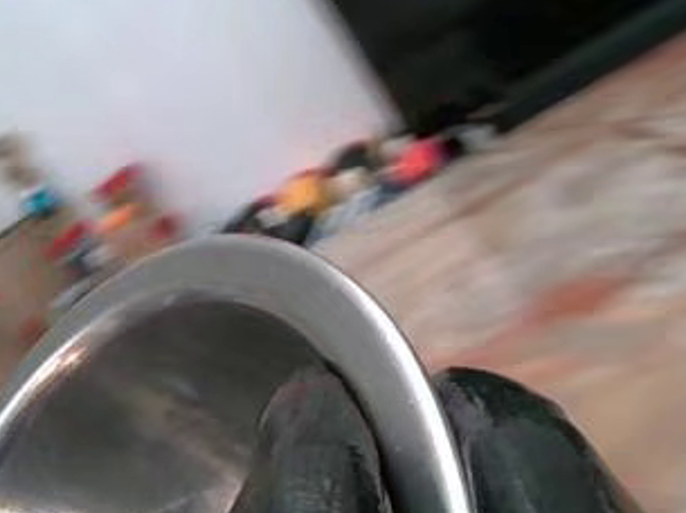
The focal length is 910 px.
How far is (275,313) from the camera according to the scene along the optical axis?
10.9 centimetres

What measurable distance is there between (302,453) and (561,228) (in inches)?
19.78

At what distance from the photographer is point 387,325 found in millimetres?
91

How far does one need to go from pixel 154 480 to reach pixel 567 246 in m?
0.414

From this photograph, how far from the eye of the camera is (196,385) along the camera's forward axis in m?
0.138

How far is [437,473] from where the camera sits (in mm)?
74

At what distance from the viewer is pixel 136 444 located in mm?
146

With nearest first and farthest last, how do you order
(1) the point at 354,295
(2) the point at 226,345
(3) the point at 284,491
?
(3) the point at 284,491 < (1) the point at 354,295 < (2) the point at 226,345

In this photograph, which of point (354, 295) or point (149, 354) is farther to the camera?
point (149, 354)

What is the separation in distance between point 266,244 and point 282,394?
3.0 cm

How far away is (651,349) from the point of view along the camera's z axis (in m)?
0.381

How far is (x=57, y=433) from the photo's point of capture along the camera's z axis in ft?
0.483

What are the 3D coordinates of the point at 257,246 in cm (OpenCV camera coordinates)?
(-1.1, -0.1, 11.7)

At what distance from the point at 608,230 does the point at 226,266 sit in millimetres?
423

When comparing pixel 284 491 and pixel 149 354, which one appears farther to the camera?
pixel 149 354

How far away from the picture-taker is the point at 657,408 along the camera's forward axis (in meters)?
0.344

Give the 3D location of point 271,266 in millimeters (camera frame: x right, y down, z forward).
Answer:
(-9, 1, 113)

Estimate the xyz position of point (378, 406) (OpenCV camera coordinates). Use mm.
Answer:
(3, 14, 84)

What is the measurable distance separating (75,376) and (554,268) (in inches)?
15.82

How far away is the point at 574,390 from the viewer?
0.389m

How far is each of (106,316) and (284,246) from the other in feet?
0.131

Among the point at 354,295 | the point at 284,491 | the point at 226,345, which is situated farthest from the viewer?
the point at 226,345

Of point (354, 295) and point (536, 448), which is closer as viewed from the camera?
point (536, 448)
